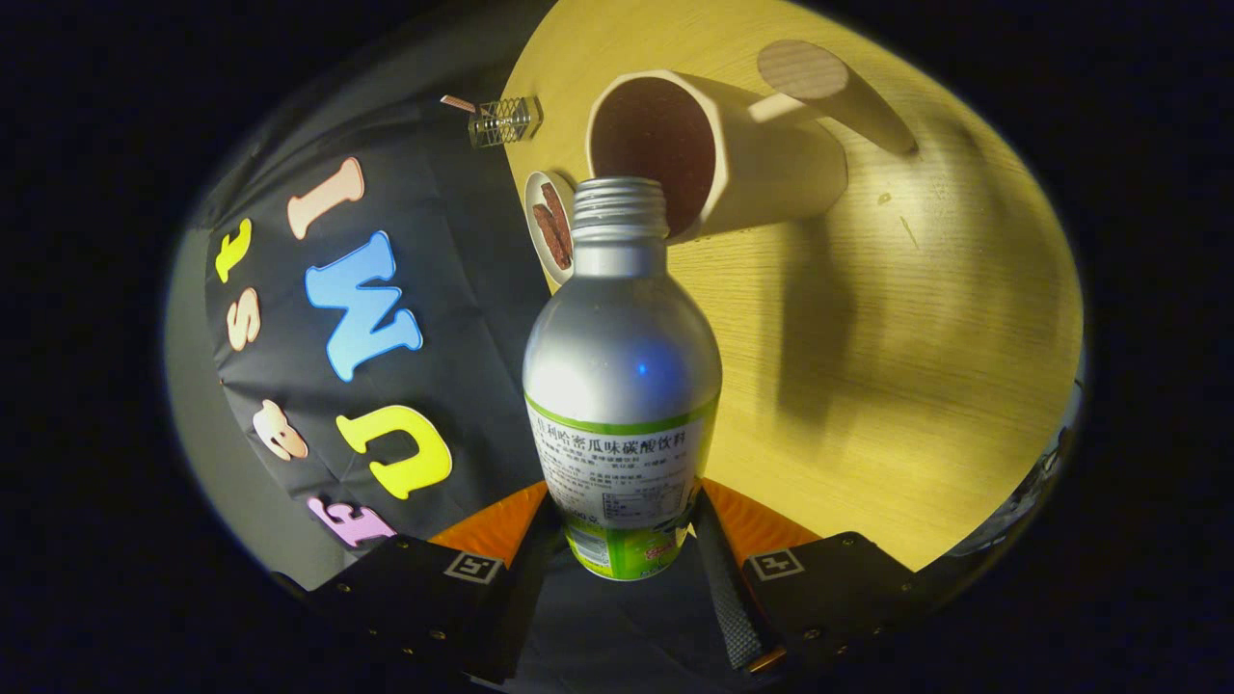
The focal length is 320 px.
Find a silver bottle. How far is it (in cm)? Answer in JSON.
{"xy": [623, 353], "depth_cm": 7.6}
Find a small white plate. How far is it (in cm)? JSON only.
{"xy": [542, 176], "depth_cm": 37.6}
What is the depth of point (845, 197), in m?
0.129
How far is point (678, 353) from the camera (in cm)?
8.0
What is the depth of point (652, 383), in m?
0.077
